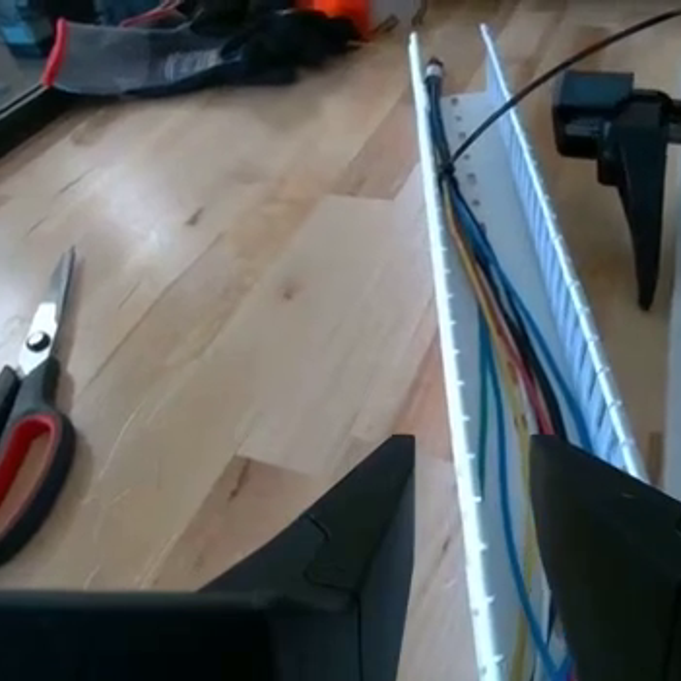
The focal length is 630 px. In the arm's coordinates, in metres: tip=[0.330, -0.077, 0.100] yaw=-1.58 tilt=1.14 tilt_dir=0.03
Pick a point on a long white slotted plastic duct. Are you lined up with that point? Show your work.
Long white slotted plastic duct: pixel (559, 319)
Spot straight below the gripper: (478, 679)
Gap right in the picture: about 0.045 m
Gap up in the picture: about 0.136 m
Picture right, in the arm's axes = (cos(yaw), sin(yaw)) = (cos(-1.58), sin(-1.58)) = (-0.009, -1.000)
Picture up, in the arm's axes = (-sin(yaw), cos(yaw)) = (1.000, -0.009)
Move = gap right * picture right + gap up * picture up = 0.045 * (-0.009, -1.000) + 0.136 * (1.000, -0.009) = (0.136, -0.046) m
Goal = tip + move = (0.330, -0.077) + (0.136, -0.046) = (0.466, -0.123) m
Distance to move = sqrt(0.136^2 + (-0.046)^2) = 0.144 m
Lined up (within 0.02 m)? 0.144 >= 0.02, so no
